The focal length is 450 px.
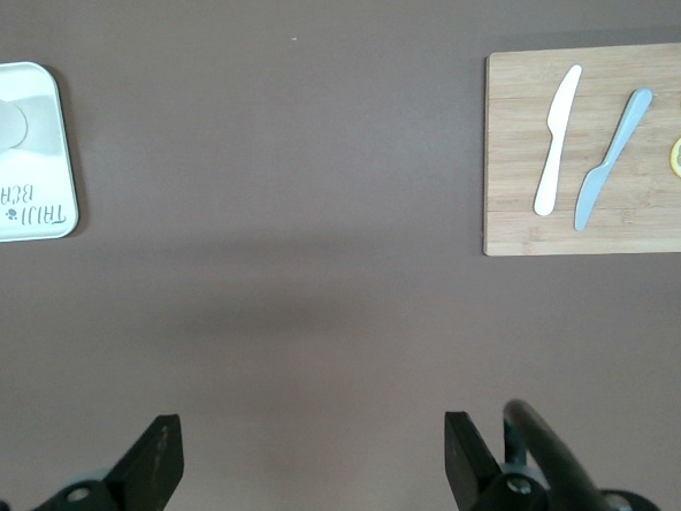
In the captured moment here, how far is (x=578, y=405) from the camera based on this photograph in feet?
1.91

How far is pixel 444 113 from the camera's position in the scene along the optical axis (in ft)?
1.76

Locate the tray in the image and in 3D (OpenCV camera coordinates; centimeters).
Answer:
[28, 210], at (-41.3, -6.0, 58.5)

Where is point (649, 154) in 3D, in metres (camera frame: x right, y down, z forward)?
(0.361, -0.118, 0.515)

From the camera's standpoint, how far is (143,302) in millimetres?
599

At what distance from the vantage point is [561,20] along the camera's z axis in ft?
1.68

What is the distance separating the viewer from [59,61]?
1.823 ft

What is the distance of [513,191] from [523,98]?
0.11 m

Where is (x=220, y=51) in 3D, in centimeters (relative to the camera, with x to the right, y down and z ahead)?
(-14.7, -24.9, 54.2)

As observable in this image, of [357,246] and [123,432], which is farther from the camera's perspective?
[123,432]

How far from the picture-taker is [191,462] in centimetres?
63.3

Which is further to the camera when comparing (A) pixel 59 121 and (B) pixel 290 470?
(B) pixel 290 470

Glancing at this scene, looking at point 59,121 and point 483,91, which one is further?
point 59,121

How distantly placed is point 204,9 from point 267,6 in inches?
3.05

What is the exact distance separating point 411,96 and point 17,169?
0.52 metres

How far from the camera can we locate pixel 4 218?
1.931 ft

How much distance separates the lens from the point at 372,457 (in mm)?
614

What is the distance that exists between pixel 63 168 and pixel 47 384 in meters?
0.31
